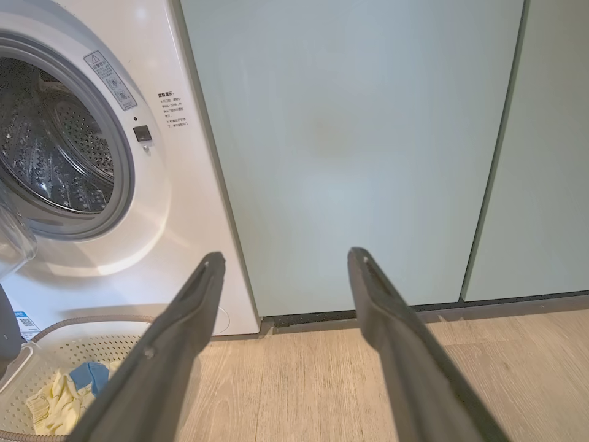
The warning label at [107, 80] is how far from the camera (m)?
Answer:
0.412 meters
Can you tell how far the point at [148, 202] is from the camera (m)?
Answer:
0.515 meters
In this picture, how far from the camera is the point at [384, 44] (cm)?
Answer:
38.2 centimeters
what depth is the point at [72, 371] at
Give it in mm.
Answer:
613 millimeters
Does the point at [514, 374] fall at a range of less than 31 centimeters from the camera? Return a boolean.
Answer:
false
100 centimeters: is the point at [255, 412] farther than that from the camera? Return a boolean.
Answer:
false
